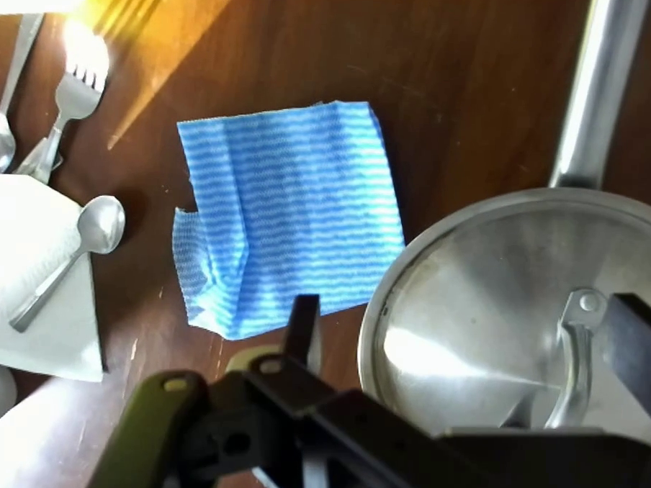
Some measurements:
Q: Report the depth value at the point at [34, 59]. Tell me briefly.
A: Depth: 36.4 centimetres.
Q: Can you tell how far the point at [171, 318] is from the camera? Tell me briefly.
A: 40.6 centimetres or so.
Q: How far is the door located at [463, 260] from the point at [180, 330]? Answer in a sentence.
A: I don't see the door anywhere in the frame.
